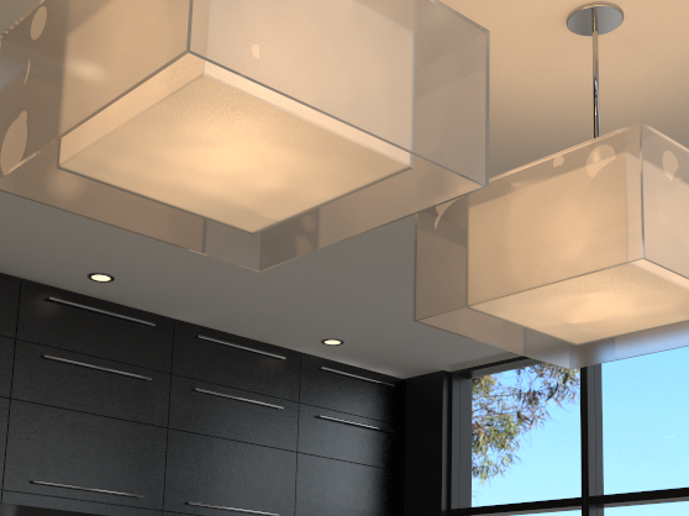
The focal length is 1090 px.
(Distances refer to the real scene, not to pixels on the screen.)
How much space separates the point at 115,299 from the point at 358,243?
3.93ft

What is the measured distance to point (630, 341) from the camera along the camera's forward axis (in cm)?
253

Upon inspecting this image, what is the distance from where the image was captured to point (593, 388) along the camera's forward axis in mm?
4836

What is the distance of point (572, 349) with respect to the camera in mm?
2646

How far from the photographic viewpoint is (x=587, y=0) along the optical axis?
2.46m

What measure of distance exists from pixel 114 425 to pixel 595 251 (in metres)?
2.79

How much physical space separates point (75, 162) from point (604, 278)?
3.33ft

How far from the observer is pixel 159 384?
178 inches

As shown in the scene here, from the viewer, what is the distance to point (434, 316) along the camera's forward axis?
234cm

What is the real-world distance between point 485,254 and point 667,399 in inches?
105

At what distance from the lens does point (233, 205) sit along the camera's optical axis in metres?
1.82

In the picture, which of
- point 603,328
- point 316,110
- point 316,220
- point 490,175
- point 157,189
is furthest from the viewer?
point 490,175

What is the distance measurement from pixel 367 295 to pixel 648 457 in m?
1.38

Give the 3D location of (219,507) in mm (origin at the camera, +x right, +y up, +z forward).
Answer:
(-534, -1061, 4550)

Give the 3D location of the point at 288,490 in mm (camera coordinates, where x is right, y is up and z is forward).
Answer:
(-253, -1050, 4861)

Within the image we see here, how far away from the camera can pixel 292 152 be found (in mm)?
1636

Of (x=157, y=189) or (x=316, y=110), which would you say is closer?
(x=316, y=110)

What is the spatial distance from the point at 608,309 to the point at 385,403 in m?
3.22

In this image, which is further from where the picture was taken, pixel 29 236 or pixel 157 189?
pixel 29 236

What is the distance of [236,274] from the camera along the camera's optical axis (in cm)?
415

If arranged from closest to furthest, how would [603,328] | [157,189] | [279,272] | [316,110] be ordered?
[316,110]
[157,189]
[603,328]
[279,272]

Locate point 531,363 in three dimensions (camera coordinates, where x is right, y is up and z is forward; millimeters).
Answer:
(876, -495, 5140)

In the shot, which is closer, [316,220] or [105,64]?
[105,64]
